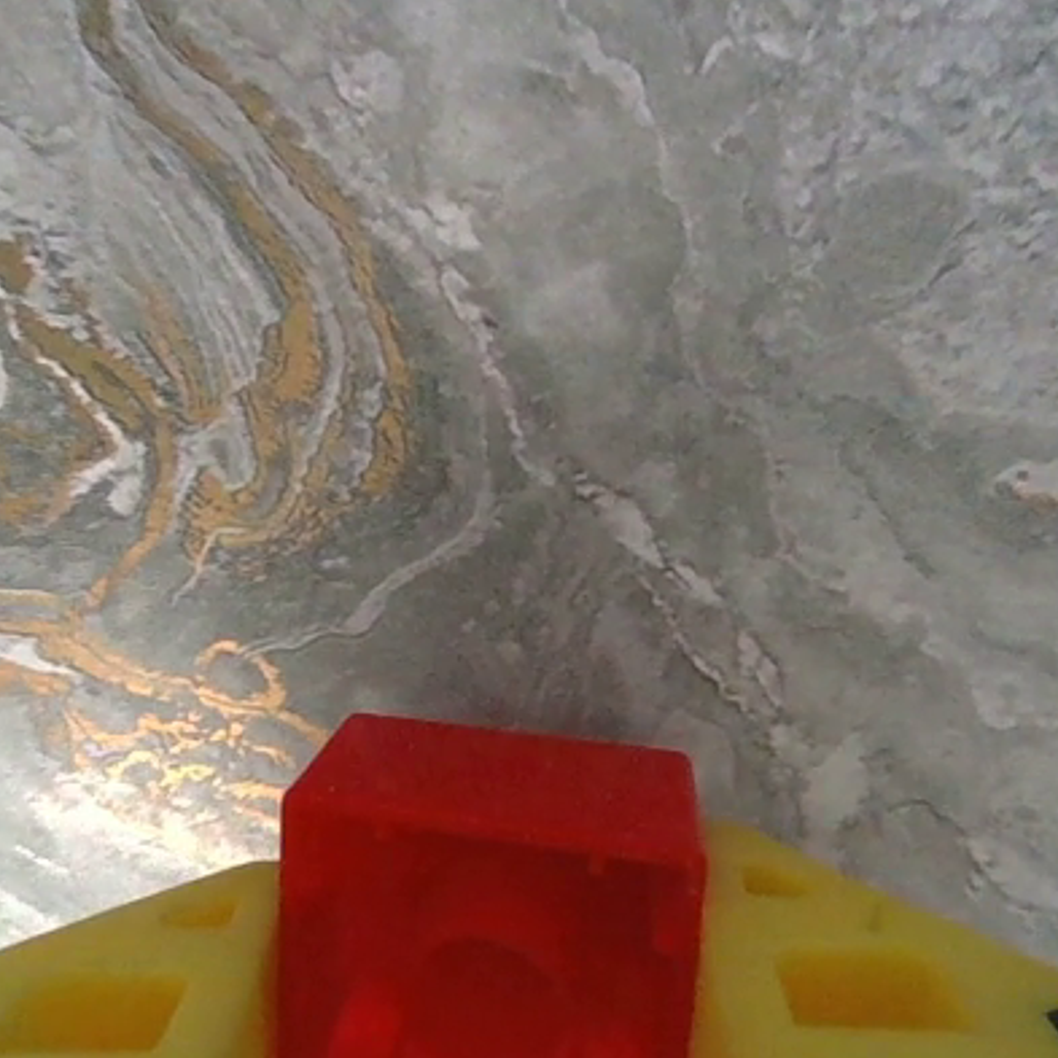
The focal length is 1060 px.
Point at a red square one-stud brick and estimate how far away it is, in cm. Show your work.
Location: (491, 892)
Edge pixels: (281, 929), (698, 946)
Apparent size = sqrt((698 - 281)^2 + (946 - 929)^2) = 417 px
True size: about 3.1 cm
Depth = focal length * true size / apparent size = 1060 * 3.1 / 417 = 7.9 cm
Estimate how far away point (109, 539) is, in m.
0.110
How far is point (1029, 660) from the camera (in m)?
0.097
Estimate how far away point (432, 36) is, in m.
0.098
